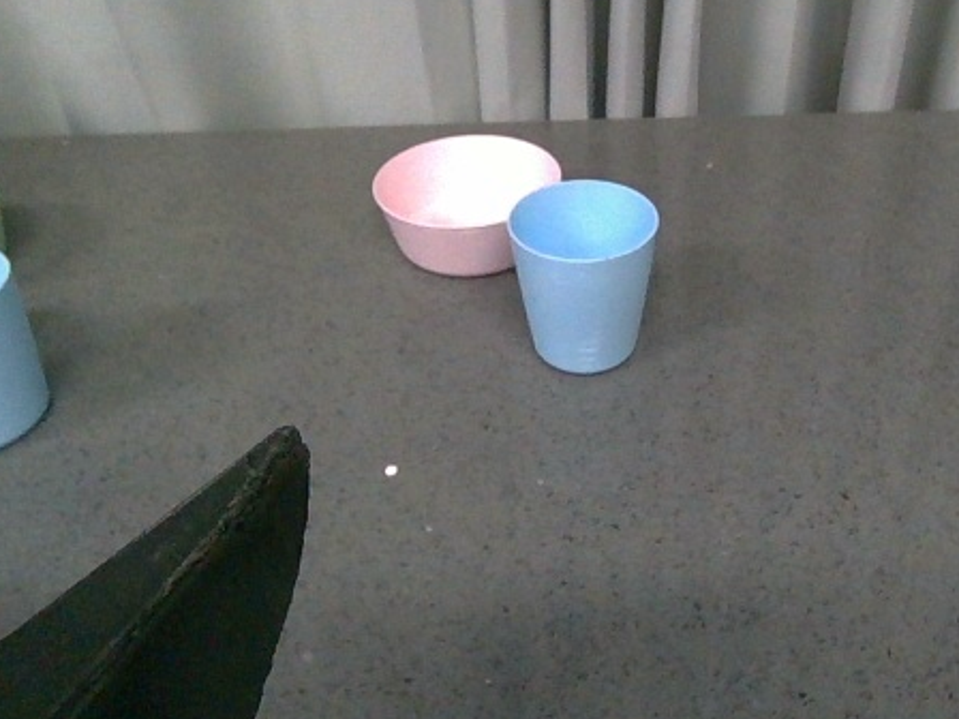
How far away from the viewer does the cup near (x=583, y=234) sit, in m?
roughly 0.469 m

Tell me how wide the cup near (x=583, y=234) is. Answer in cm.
roughly 6.5 cm

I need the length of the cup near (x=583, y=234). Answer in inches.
roughly 4.0 in

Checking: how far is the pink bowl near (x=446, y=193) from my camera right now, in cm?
roughly 58.3 cm

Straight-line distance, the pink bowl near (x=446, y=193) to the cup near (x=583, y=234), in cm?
roughly 15.1 cm

